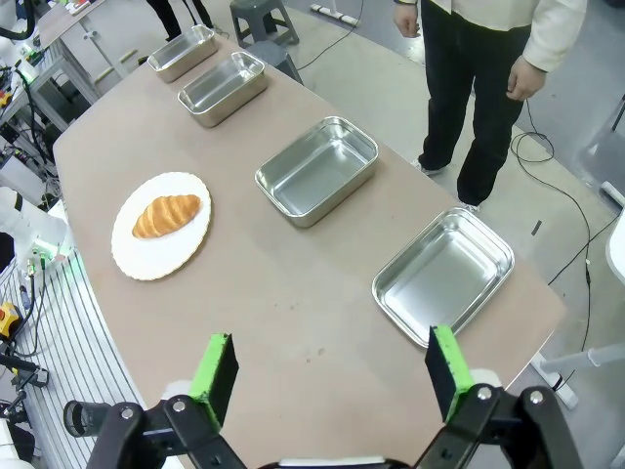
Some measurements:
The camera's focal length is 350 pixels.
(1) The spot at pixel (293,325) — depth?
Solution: Roughly 49.7 centimeters.
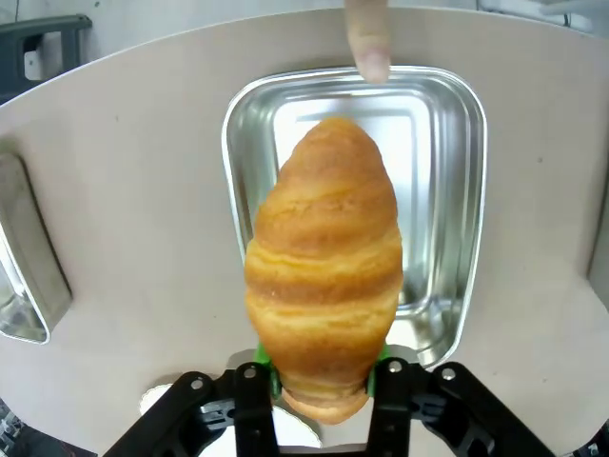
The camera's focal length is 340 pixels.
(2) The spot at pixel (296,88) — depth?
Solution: Roughly 17.5 centimeters.
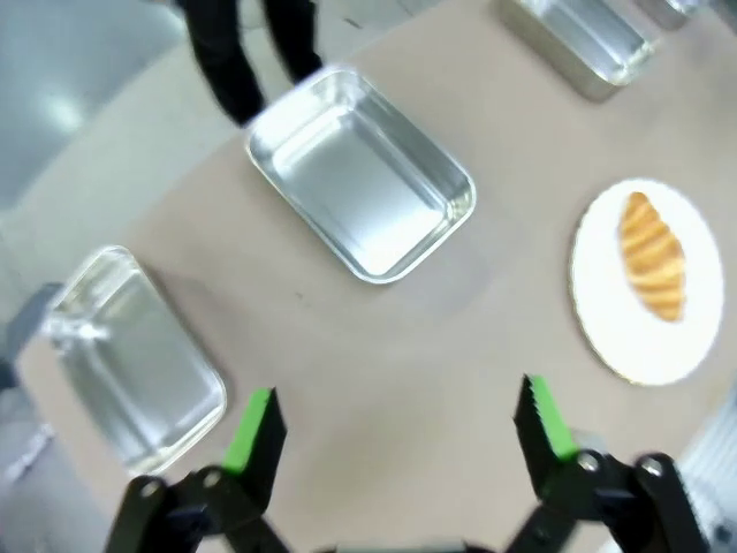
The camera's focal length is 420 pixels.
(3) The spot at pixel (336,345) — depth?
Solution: Roughly 37.5 centimeters.
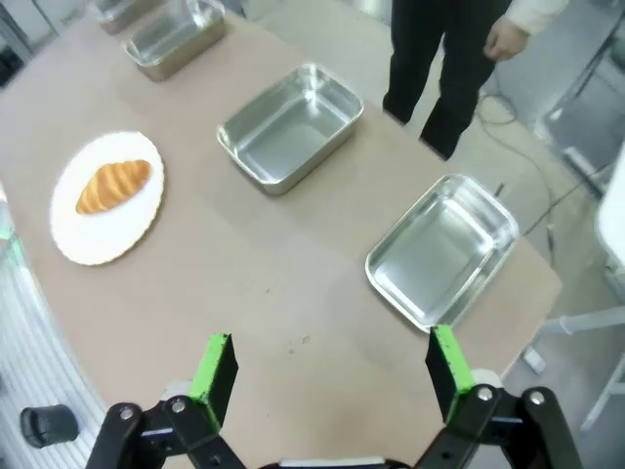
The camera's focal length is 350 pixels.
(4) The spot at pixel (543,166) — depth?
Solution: Roughly 137.4 centimeters.
